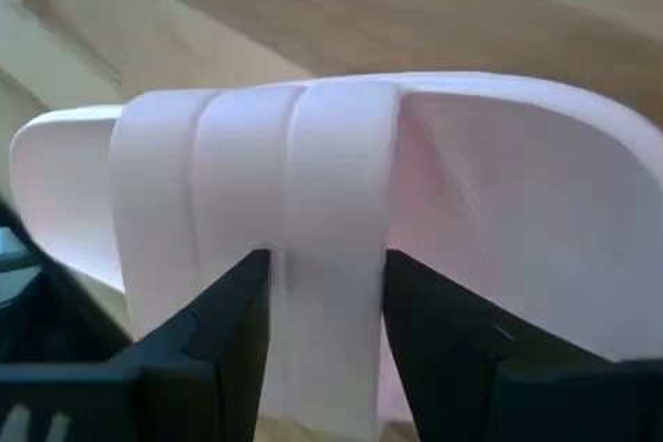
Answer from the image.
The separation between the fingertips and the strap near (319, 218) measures 1.4 centimetres.
